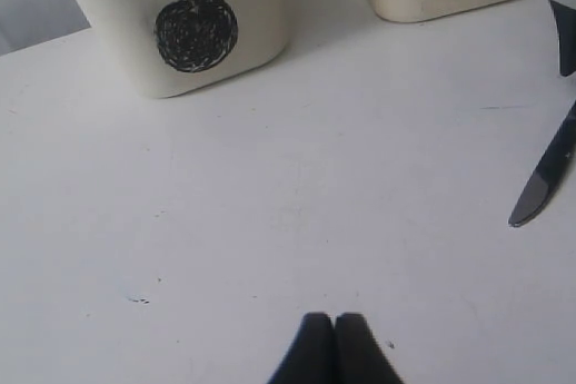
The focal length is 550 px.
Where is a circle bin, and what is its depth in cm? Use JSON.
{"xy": [186, 26], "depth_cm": 44.1}
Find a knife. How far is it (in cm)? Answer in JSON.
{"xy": [546, 178], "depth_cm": 32.8}
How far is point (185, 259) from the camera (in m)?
0.337
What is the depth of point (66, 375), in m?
0.291
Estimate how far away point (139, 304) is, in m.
0.318
